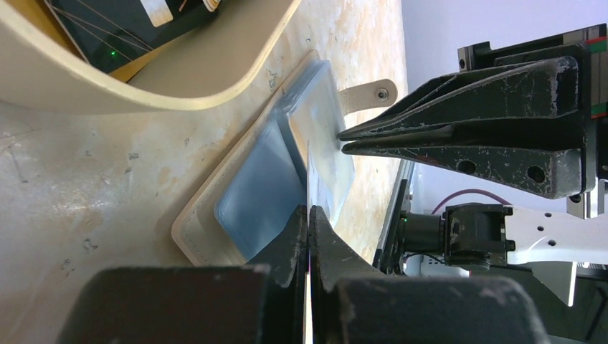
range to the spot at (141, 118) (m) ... 0.098
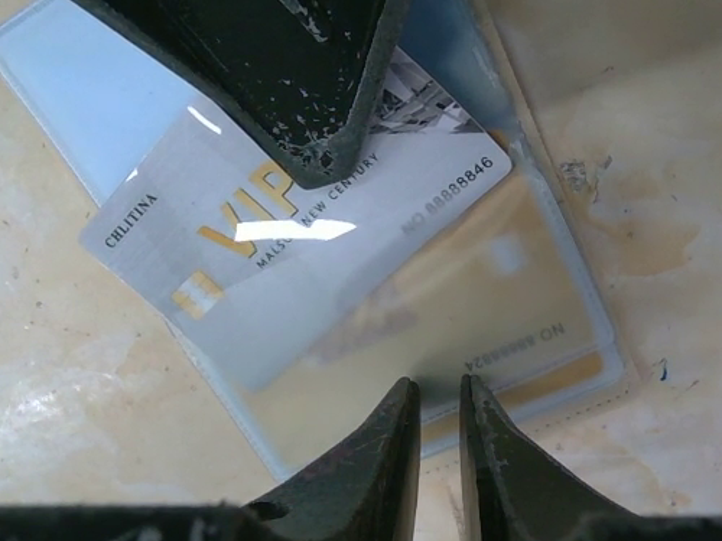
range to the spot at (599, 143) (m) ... 0.139
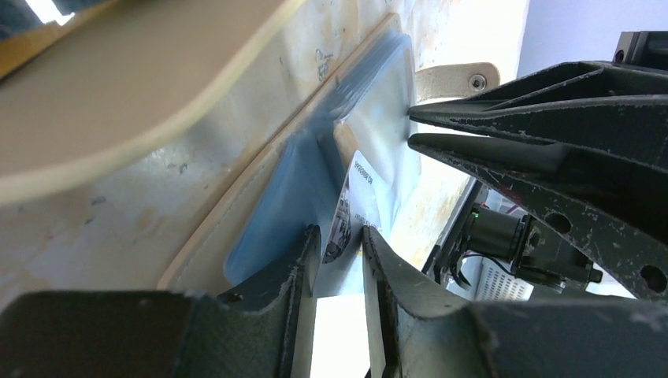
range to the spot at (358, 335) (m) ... 0.253
